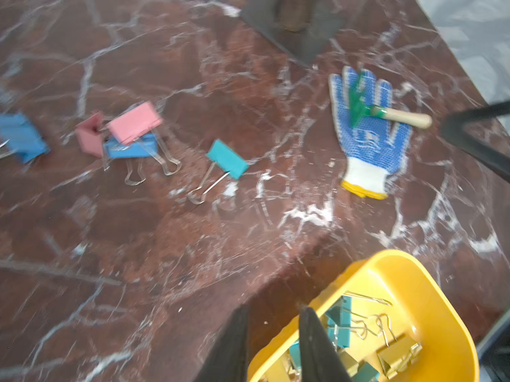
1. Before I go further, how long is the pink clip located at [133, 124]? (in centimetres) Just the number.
5.3
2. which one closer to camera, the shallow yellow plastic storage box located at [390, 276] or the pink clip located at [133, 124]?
pink clip
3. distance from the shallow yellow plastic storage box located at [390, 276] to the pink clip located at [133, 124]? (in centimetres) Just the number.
36.6
